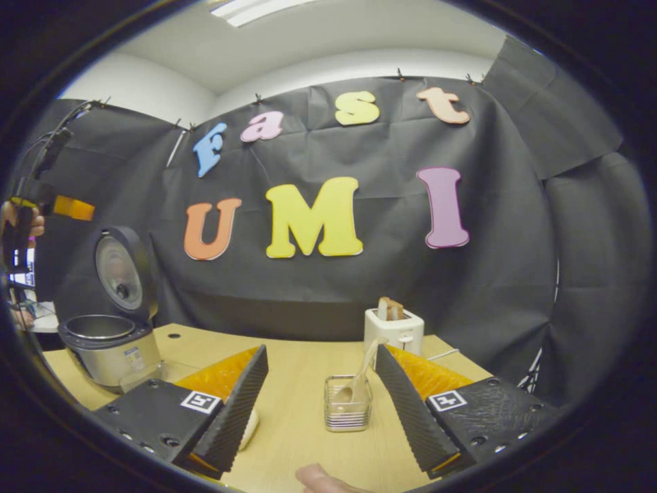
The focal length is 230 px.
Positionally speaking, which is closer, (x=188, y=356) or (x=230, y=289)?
(x=188, y=356)

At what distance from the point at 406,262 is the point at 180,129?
161.7cm

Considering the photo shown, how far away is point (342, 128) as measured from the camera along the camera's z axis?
0.82m

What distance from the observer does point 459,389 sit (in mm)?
63

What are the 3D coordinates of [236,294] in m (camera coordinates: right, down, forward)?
(-0.353, 0.201, 0.797)

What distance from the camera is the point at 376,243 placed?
71.0 cm

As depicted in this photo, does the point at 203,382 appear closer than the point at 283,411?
Yes

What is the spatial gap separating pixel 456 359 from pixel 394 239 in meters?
0.45

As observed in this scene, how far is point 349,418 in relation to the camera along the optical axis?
232mm

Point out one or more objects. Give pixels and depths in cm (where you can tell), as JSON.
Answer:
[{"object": "desk", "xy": [293, 383], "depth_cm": 41.8}, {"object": "pale wooden spoon", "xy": [357, 383], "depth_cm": 28.1}, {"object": "wire chopstick holder", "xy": [348, 411]}]

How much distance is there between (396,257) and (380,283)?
10.6 cm

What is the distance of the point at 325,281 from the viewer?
0.73 m

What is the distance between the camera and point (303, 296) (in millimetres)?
742

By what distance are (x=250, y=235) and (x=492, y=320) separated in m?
0.95

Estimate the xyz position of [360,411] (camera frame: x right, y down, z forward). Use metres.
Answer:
(0.050, 0.263, 0.235)

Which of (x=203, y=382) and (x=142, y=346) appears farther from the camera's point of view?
(x=142, y=346)

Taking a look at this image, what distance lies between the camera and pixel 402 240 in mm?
686

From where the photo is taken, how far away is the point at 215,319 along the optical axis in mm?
812
